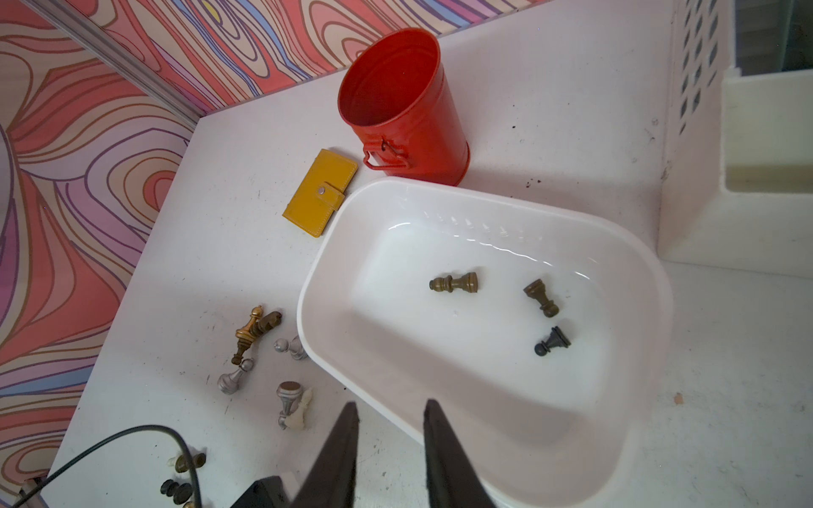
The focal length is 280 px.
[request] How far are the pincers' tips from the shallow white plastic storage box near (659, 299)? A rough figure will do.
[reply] Estimated at 6 in.
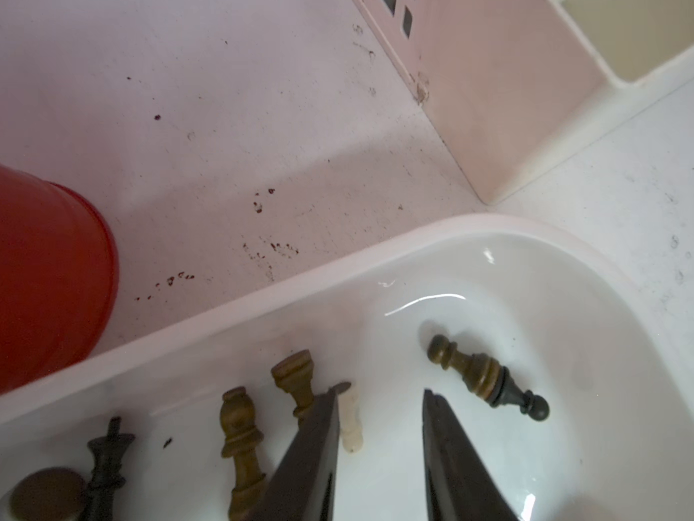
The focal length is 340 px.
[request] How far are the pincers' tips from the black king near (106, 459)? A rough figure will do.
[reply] Estimated at 4 in.
